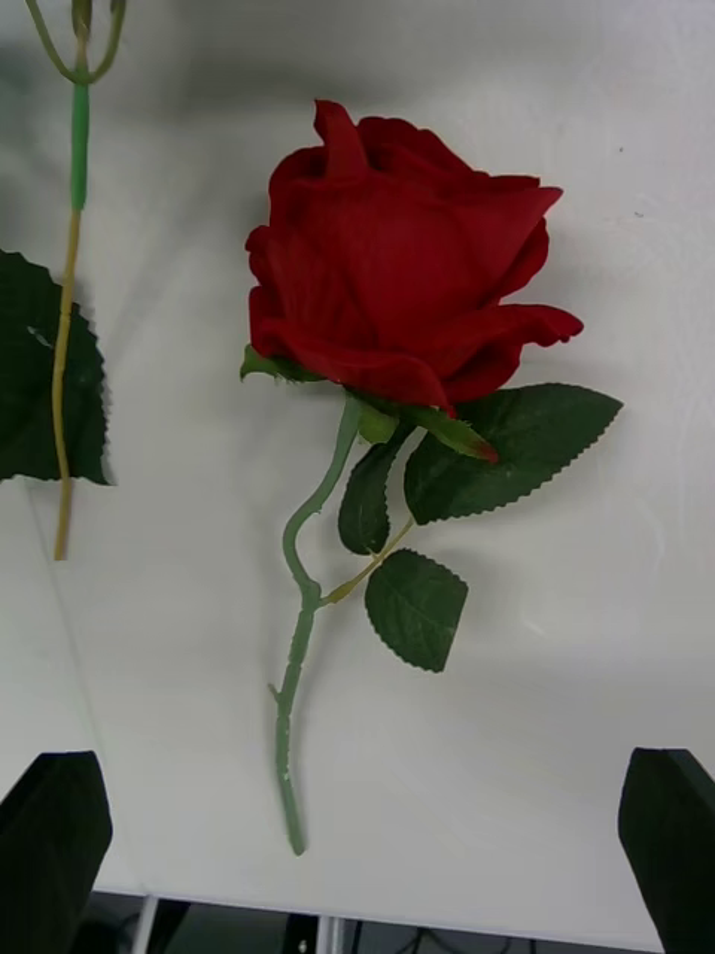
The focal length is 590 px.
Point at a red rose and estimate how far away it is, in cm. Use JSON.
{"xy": [379, 257], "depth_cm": 12.4}
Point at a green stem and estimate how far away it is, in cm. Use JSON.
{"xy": [286, 690], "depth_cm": 25.2}
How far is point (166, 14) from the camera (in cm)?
16.6
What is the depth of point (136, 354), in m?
0.20
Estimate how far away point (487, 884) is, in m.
0.28
